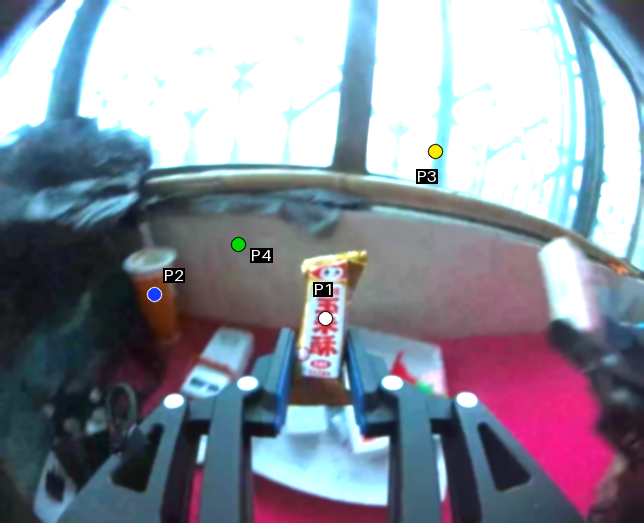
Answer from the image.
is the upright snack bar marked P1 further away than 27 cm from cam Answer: nope
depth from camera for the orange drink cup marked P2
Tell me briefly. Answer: Roughly 33.2 cm from the viewpoint.
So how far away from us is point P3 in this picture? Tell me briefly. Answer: 48.6 cm or so.
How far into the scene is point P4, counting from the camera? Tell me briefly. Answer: Around 41.0 cm.
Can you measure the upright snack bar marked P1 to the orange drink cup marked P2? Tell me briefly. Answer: ~34.5 cm
